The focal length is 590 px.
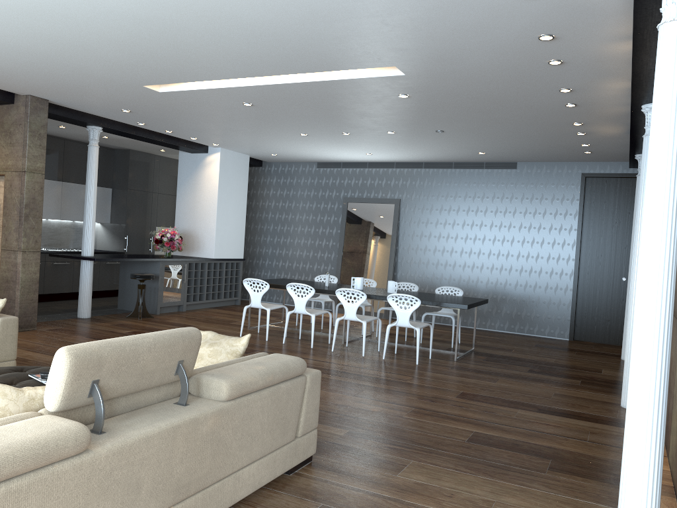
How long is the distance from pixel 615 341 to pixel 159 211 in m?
9.26

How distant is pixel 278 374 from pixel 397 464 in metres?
1.13

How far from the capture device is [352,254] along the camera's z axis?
1153 centimetres

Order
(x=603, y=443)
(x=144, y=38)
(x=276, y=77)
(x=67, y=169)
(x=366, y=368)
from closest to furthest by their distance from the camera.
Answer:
(x=603, y=443), (x=144, y=38), (x=276, y=77), (x=366, y=368), (x=67, y=169)

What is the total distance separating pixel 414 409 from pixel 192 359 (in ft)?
9.01

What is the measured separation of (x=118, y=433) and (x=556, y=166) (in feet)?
30.1

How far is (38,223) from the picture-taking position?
760cm

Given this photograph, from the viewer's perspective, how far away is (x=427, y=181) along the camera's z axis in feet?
36.0

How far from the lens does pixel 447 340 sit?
9017 millimetres

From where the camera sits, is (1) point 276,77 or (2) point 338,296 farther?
(2) point 338,296

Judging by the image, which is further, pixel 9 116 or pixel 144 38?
pixel 9 116

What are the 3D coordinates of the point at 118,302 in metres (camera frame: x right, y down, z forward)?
(-3.80, 0.84, 10.11)

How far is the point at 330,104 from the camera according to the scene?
6.85 metres

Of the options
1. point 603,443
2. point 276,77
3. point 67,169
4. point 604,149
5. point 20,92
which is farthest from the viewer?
point 67,169

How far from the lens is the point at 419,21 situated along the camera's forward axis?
4.13m

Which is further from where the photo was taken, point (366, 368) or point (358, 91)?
point (366, 368)

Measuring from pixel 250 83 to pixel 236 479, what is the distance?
4.41 meters

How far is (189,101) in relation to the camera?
282 inches

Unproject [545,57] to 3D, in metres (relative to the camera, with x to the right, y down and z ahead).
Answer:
(1.67, -1.58, 4.72)

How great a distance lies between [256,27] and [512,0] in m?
1.89

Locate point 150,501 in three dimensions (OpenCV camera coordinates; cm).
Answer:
(-78, 102, 242)

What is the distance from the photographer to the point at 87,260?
349 inches

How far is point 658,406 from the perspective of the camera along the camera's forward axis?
2.90 metres
